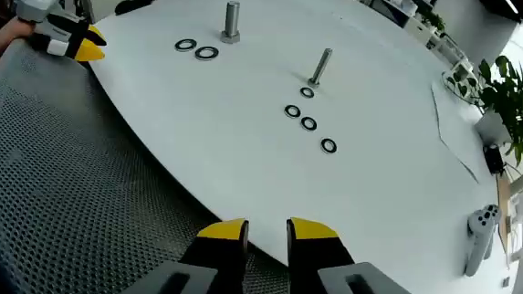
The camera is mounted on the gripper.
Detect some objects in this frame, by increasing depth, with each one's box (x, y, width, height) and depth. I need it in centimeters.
1. black metal washer: [321, 138, 16, 15]; 20.7 cm
2. black metal washer: [300, 117, 17, 14]; 21.9 cm
3. black metal washer: [284, 105, 17, 13]; 22.6 cm
4. silver metal bolt: [308, 48, 24, 40]; 25.1 cm
5. silver metal bolt: [221, 1, 19, 43]; 27.9 cm

